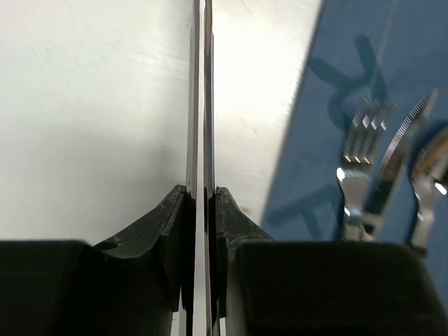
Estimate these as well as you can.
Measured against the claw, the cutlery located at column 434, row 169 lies right.
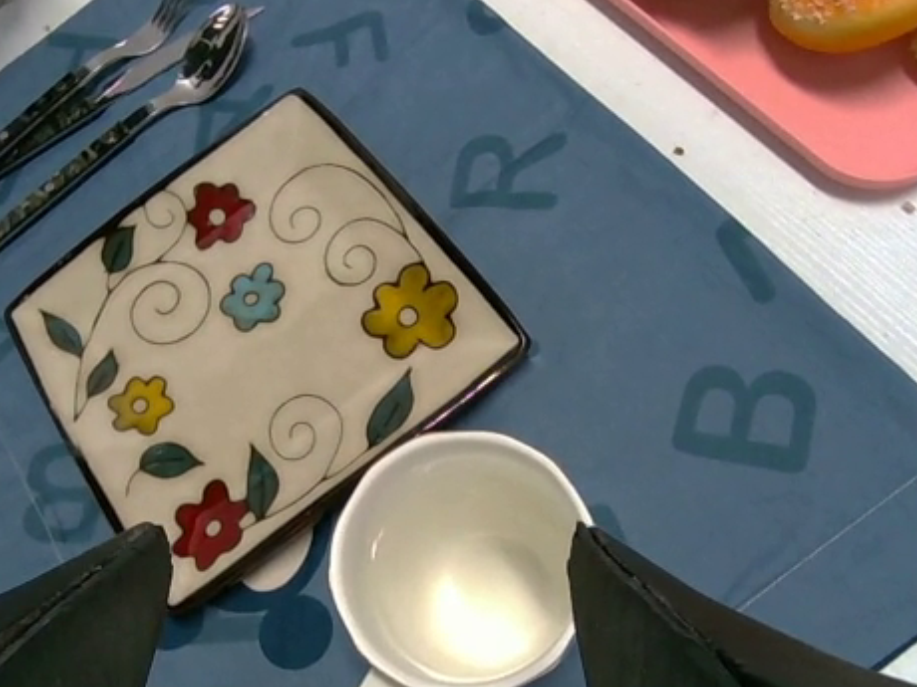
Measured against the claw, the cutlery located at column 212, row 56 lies left.
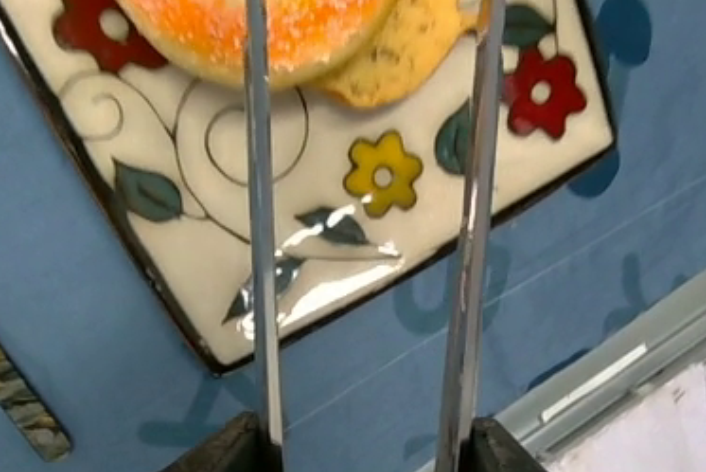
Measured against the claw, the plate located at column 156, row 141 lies left.
